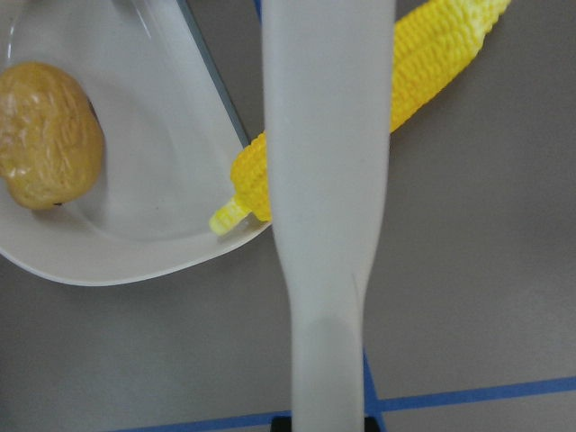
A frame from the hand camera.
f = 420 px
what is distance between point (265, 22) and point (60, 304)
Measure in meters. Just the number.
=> 0.322
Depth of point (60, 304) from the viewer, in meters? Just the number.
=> 0.338
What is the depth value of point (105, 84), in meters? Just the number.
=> 0.281
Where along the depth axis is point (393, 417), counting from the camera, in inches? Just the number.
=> 11.9
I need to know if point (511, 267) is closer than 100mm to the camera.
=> No.
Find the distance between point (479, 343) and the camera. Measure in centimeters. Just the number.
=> 27.6
